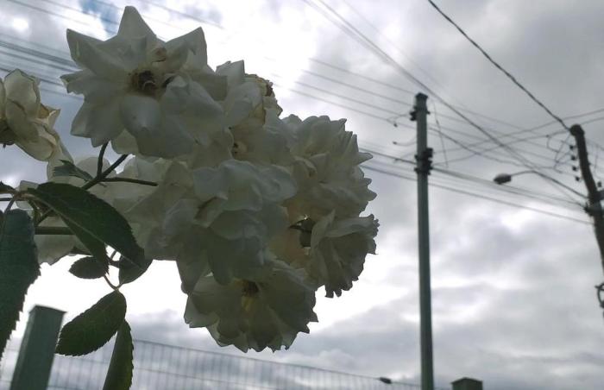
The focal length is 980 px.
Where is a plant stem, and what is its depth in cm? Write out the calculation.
Pixel: (92, 182)
Opposite edges: (37, 223), (127, 156)
Size in pixels = √((127 - 37)² + (223 - 156)²) = 112 px
Actual size ≈ 5.0 cm
Distance = focal length · actual size / size in pixels = 980 · 5.0 / 112 = 43.8 cm
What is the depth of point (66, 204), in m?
0.403
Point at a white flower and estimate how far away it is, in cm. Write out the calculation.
Pixel: (145, 90)
Opposite edges: (72, 57), (221, 117)
Size in pixels = √((221 - 72)² + (117 - 57)²) = 161 px
Actual size ≈ 6.5 cm
Distance = focal length · actual size / size in pixels = 980 · 6.5 / 161 = 39.6 cm
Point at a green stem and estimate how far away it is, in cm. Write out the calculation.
Pixel: (130, 181)
Opposite edges: (103, 179), (156, 183)
Size in pixels = √((156 - 103)² + (183 - 179)²) = 53 px
Actual size ≈ 2.3 cm
Distance = focal length · actual size / size in pixels = 980 · 2.3 / 53 = 42.5 cm
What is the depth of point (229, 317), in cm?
43.3
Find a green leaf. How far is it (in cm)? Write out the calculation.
Pixel: (91, 220)
Opposite edges: (40, 184), (145, 261)
Size in pixels = √((145 - 40)² + (261 - 184)²) = 130 px
Actual size ≈ 5.3 cm
Distance = focal length · actual size / size in pixels = 980 · 5.3 / 130 = 40.0 cm
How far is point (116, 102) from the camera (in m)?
0.403
